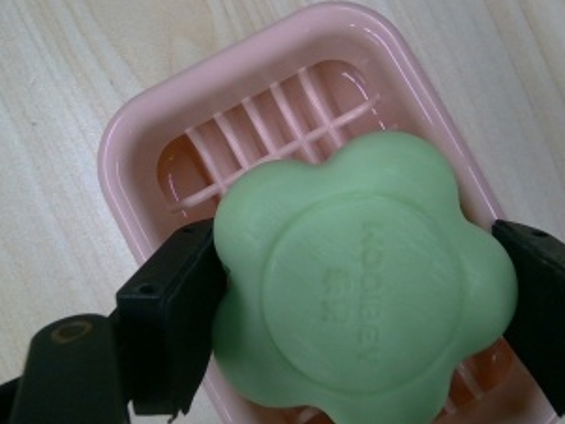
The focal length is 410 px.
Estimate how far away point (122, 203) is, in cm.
9.9
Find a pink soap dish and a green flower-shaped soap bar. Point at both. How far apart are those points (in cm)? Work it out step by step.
Pink soap dish: pixel (318, 83), depth ~ 11.8 cm
Green flower-shaped soap bar: pixel (370, 295), depth ~ 6.6 cm
Difference across the image ~ 5.2 cm
Depth difference = 11.8 - 6.6 = 5.2 cm
Distance = sqrt(difference across the image**2 + depth difference**2) = sqrt(5.2**2 + 5.2**2) = 7.4 cm
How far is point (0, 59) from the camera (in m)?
0.134
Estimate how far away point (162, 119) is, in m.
0.102
